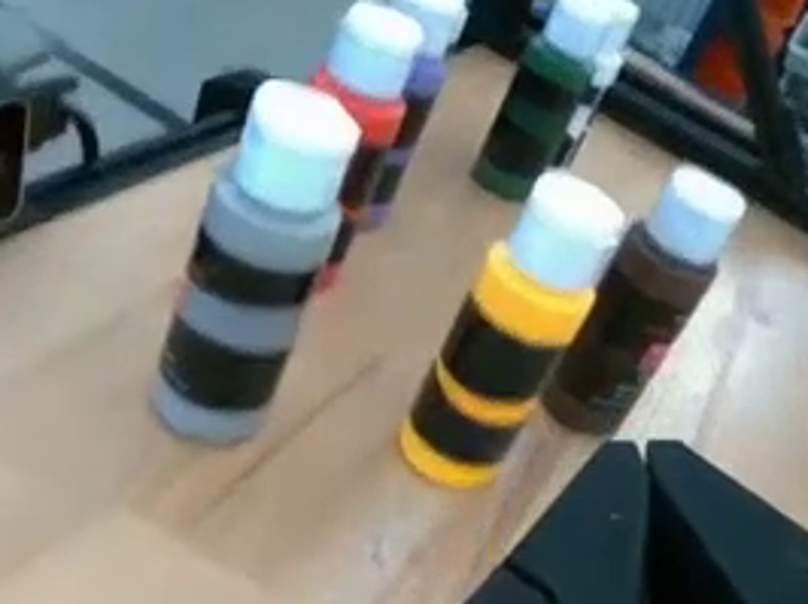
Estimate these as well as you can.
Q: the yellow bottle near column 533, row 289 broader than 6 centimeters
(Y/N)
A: N
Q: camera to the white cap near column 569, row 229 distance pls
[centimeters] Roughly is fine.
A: Depth: 26 centimeters.
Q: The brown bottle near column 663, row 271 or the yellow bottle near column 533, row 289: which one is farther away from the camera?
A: That would be the brown bottle.
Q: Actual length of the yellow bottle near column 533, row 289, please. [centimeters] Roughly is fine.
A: Around 10 centimeters long.
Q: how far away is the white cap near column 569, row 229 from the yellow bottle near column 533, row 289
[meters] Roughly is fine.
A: Just about 0.02 meters.
